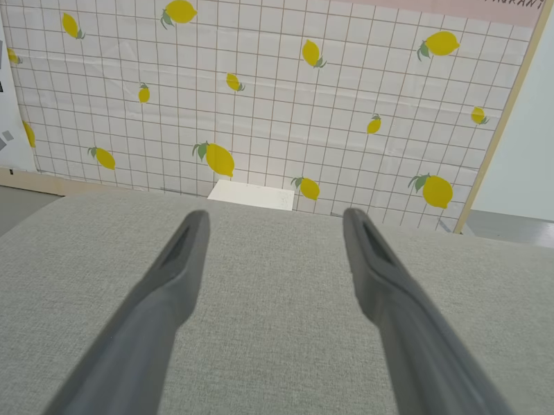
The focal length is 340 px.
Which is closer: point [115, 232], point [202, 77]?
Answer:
point [115, 232]
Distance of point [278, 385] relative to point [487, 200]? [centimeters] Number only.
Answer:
106.2
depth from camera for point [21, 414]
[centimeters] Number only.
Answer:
19.1
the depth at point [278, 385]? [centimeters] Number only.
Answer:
22.2
